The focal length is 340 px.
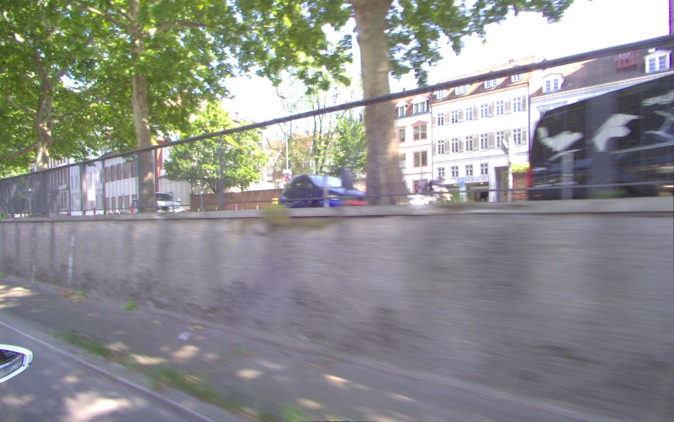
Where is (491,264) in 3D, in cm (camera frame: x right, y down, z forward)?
(117, 34, 262)

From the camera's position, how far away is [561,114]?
249 centimetres

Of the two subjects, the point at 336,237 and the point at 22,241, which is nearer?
the point at 336,237

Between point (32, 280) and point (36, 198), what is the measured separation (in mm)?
1808

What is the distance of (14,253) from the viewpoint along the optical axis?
27.1ft

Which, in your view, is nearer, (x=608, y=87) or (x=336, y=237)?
(x=608, y=87)

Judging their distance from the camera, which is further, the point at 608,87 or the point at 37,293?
the point at 37,293

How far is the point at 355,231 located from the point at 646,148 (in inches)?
275

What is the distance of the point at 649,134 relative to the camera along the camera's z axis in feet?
22.1

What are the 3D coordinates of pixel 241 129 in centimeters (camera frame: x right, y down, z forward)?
(-118, -105, 426)

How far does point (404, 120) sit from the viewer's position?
10.2 feet

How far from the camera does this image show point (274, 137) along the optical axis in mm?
3926

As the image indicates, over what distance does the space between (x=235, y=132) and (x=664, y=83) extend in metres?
3.98

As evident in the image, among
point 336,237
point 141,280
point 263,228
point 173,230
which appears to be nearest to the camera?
point 336,237

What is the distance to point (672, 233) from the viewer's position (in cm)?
209

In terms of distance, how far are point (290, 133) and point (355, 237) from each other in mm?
1399

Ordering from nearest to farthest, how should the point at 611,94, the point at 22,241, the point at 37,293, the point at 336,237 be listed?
the point at 611,94 < the point at 336,237 < the point at 37,293 < the point at 22,241

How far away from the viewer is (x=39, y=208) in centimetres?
789

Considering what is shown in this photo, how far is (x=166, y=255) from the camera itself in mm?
4896

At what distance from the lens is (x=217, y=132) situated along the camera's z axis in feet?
14.7

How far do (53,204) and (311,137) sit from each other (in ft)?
22.9

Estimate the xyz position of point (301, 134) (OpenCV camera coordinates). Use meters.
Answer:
(-0.39, -0.86, 3.73)

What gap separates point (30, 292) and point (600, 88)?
29.3 feet
